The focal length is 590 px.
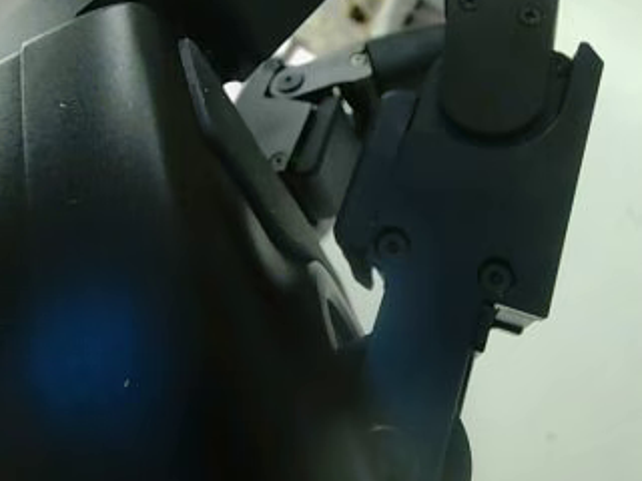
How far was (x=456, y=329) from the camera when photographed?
7.8 centimetres

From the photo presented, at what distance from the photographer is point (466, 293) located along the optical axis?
7.8 centimetres

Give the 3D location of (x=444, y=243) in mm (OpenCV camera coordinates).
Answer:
(17, 0, 80)

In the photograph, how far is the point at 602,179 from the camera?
325 millimetres

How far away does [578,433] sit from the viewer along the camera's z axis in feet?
0.830

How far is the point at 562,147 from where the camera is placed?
0.257 feet

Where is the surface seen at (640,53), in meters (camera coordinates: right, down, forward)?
(0.203, -0.118, 0.352)

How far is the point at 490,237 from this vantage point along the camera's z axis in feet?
0.258

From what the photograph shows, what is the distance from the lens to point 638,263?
267 mm

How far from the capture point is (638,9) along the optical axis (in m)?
0.382

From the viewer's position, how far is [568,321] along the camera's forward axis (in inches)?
11.65

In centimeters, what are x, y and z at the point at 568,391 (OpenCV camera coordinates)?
(11.2, 6.8, 27.2)
